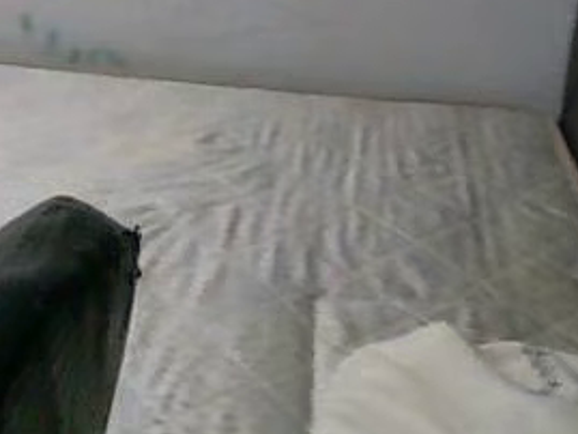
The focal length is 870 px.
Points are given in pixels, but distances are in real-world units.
how far point 145,392 from point 177,177
374 millimeters
how far between point 106,149 and point 336,316
436 millimeters
Can you tell me whether point 106,149 or point 336,316 is closer to the camera?
point 336,316
how far is point 140,411 from point 228,181 in real life
395 millimeters
Quick sanity check: point 228,181 more than 750 millimeters out from the camera? Yes or no?
yes
Out of point 140,411 and point 177,177, which one is the farther away?
point 177,177
How far does point 145,392 lie from the point of view of this shot?
736 millimeters
